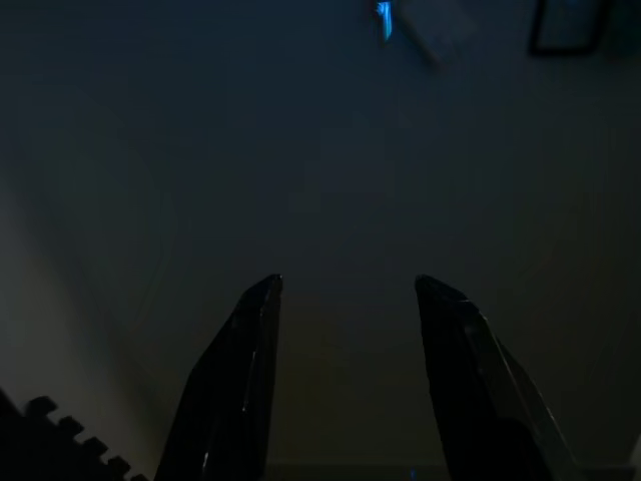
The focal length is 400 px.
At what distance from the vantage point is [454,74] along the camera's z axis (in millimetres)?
439

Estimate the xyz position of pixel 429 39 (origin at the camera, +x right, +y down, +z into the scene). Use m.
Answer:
(0.117, -0.218, 0.429)

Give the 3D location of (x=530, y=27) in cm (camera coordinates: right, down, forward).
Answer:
(22.2, -22.6, 42.0)

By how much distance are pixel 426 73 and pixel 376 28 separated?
0.073 m

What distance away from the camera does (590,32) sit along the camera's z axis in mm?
417

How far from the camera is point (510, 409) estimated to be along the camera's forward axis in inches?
2.57

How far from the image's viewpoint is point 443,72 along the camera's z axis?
438 mm

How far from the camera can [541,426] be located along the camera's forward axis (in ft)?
0.206

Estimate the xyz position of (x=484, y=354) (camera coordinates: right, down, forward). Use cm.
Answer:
(3.1, 2.1, 7.4)

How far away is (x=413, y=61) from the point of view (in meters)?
0.437

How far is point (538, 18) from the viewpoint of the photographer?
0.415m

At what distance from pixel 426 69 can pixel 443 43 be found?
3.1 cm

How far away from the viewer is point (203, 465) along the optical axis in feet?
0.203

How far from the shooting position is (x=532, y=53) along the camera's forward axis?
0.430 meters
